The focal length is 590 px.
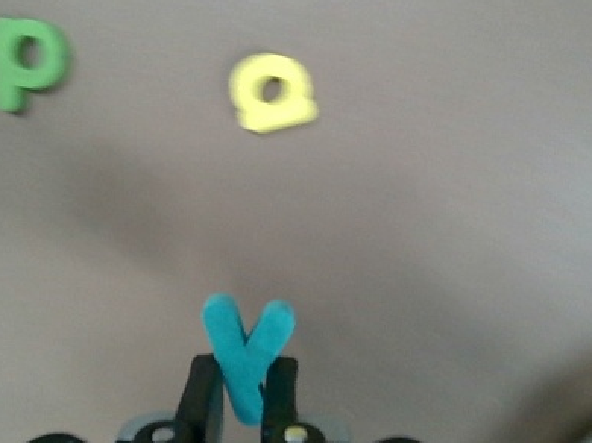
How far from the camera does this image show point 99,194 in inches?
8.62

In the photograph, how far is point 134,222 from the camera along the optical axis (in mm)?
222

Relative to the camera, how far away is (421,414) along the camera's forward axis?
0.244 m

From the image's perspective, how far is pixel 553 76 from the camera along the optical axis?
0.686ft

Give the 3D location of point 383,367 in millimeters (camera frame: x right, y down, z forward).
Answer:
(35, 58, 239)

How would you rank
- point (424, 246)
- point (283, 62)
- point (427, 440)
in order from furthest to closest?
1. point (427, 440)
2. point (424, 246)
3. point (283, 62)

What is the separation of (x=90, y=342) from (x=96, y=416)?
0.033m

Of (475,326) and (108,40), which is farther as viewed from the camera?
(475,326)

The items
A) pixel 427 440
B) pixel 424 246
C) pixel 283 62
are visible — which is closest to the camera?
pixel 283 62

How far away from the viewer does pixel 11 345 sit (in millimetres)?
235

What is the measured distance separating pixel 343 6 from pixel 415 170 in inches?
2.55

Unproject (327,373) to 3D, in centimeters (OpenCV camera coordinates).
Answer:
(1.2, 6.1, 23.9)

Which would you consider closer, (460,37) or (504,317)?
(460,37)

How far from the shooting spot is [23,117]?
211 mm

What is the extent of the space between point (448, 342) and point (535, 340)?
0.112 feet

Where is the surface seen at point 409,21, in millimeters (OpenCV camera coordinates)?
(40, -71, 204)

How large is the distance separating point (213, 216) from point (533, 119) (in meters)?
0.123

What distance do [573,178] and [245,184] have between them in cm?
12.2

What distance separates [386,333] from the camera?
235mm

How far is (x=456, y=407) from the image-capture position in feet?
0.797

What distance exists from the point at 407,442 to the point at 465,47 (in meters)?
0.143

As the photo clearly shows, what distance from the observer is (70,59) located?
8.10 inches

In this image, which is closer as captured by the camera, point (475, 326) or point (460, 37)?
point (460, 37)
